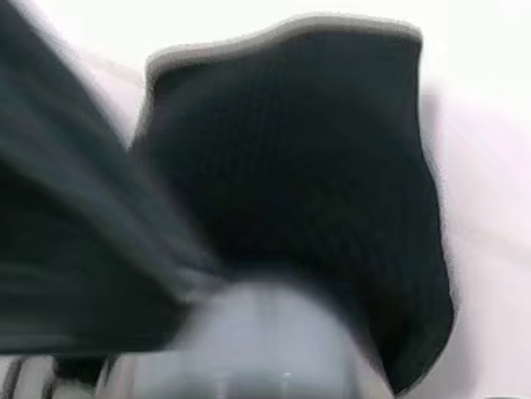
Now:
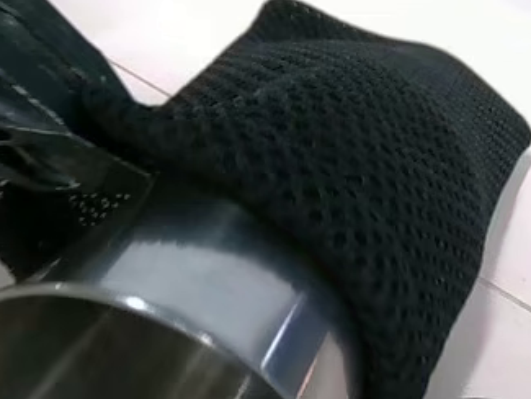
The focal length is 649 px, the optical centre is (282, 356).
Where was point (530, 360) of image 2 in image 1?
out of view
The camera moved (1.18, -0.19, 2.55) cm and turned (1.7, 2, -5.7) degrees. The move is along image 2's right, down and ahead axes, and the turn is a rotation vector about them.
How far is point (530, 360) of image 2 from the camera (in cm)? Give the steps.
Match in image 1: out of view, so can't triangulate
Depth by eye ≈ 15.5 cm
